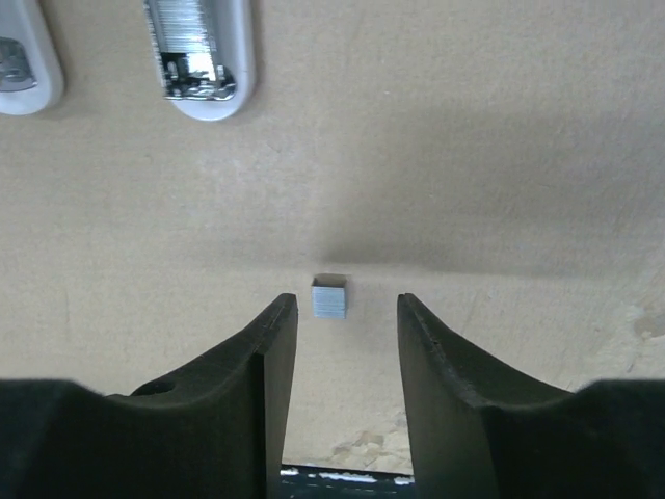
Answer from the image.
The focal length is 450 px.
nearer the camera, the spot at (x=534, y=108) or the spot at (x=201, y=179) - the spot at (x=534, y=108)
